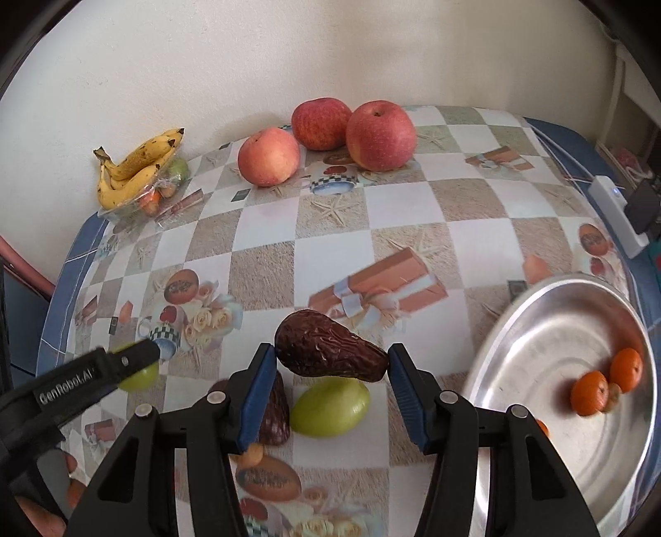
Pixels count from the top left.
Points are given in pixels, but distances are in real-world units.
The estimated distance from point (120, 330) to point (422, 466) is 34.8cm.
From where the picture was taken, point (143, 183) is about 28.4cm away.
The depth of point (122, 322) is 24.0cm.
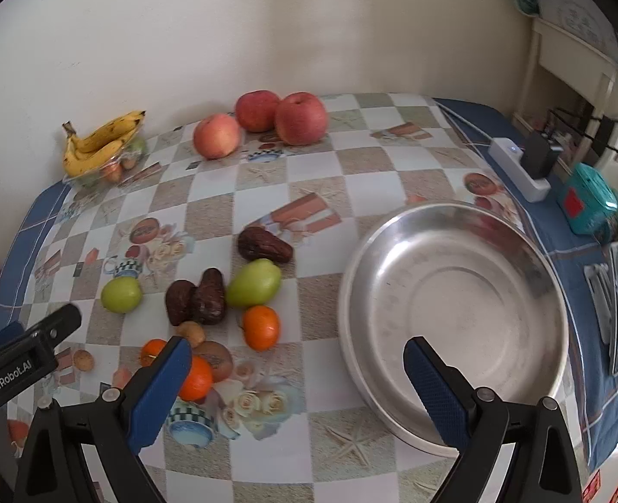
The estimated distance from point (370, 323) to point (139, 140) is 50.0cm.
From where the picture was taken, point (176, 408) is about 18.6cm away.
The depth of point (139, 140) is 40.0cm.
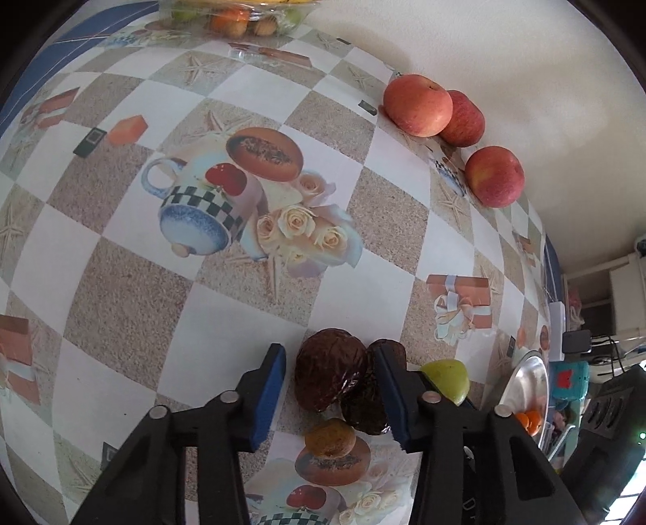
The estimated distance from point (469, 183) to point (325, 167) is 19.5cm.
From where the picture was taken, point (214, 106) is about 13.1cm away.
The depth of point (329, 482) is 12.2cm.
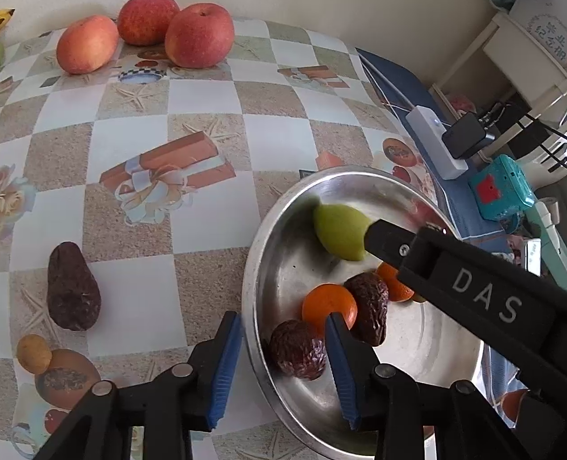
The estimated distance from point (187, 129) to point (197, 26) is 12.0cm.
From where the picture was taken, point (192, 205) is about 19.1cm away.
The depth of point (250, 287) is 14.8cm.
